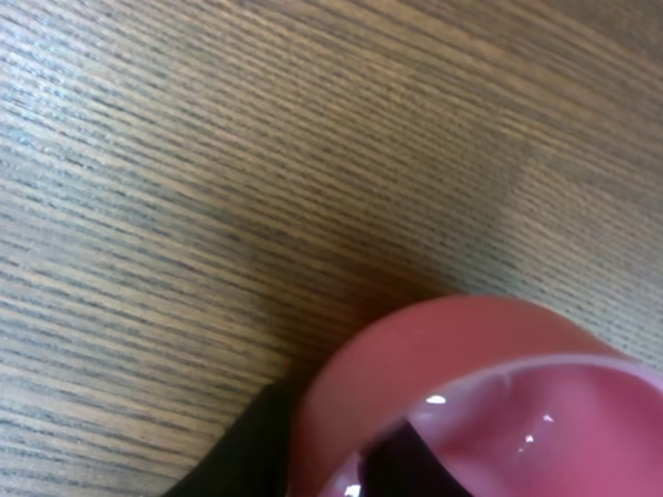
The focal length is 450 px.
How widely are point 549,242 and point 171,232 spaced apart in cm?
9.4

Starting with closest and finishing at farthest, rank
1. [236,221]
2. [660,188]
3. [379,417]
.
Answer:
1. [379,417]
2. [236,221]
3. [660,188]

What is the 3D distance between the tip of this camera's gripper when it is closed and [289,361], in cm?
1.4

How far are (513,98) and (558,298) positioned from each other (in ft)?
0.177

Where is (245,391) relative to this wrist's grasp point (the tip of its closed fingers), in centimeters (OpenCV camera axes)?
(-1.8, -0.1, 0.7)

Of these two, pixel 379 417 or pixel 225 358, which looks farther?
pixel 225 358

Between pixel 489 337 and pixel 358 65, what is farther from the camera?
pixel 358 65

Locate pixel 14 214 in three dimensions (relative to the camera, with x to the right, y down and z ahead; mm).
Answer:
(-62, -7, 87)

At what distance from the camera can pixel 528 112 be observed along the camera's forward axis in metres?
0.111

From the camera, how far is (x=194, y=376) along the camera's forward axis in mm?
99

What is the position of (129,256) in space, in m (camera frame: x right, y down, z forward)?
(-0.042, 0.002, 0.093)

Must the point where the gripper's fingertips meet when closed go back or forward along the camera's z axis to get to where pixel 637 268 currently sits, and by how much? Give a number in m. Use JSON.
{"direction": "forward", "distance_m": 0.030}

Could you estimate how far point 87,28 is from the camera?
86 millimetres

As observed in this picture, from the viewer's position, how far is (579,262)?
12.0 cm

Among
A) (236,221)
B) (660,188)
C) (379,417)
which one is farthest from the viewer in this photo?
(660,188)

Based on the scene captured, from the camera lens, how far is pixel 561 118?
0.113 metres

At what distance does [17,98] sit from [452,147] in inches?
3.61

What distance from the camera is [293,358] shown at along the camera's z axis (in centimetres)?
10.4

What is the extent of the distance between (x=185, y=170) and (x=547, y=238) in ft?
0.299

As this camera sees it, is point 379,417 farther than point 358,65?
No

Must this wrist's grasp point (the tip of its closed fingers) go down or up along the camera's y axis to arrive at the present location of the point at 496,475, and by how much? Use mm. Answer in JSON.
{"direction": "down", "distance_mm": 22}

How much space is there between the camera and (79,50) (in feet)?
0.281

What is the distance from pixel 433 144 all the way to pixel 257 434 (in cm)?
7.4

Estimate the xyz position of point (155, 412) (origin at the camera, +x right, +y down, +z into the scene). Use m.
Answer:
(-0.039, 0.036, 0.098)

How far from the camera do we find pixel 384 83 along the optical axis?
0.101 m

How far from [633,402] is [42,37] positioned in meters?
0.140

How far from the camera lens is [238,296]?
99mm
